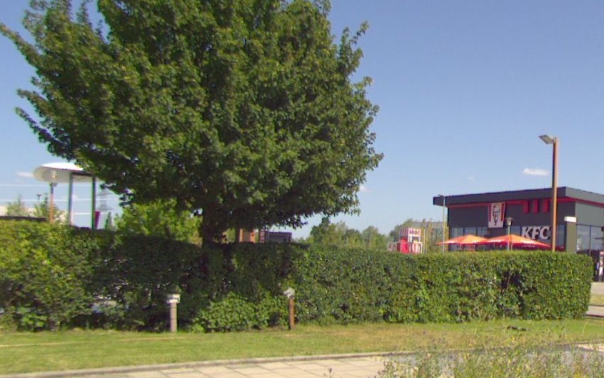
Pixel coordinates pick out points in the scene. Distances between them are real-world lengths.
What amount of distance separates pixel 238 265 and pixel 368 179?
9.91 feet

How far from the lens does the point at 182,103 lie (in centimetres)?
1004

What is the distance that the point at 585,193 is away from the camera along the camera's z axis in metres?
49.3

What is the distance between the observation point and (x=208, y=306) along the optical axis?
11.2 m

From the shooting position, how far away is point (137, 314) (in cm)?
1081

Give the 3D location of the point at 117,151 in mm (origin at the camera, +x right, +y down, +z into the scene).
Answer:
(-2346, -431, 9917)

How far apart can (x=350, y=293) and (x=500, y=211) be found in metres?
45.4

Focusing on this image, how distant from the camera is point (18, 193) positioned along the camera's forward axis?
56.1m

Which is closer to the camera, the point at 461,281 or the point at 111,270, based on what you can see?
the point at 111,270

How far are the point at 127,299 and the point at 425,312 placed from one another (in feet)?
19.0

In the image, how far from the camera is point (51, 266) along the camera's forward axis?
33.8ft

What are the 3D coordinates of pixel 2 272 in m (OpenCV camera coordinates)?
(-4.01, 1.13, 10.45)

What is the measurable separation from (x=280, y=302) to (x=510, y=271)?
5705mm

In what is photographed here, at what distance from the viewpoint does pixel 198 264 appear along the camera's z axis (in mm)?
11322

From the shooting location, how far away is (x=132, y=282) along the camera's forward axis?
1079cm

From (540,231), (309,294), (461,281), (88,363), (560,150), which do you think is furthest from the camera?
(540,231)

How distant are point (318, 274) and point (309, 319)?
0.75 meters

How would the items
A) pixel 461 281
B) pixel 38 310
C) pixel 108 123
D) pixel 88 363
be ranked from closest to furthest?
1. pixel 88 363
2. pixel 108 123
3. pixel 38 310
4. pixel 461 281

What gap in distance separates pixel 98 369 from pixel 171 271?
3822 mm

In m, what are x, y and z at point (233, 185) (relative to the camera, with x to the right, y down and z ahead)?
(-0.89, -0.03, 9.94)

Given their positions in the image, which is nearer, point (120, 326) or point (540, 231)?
point (120, 326)

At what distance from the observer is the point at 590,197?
4926 centimetres

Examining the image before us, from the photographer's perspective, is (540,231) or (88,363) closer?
(88,363)
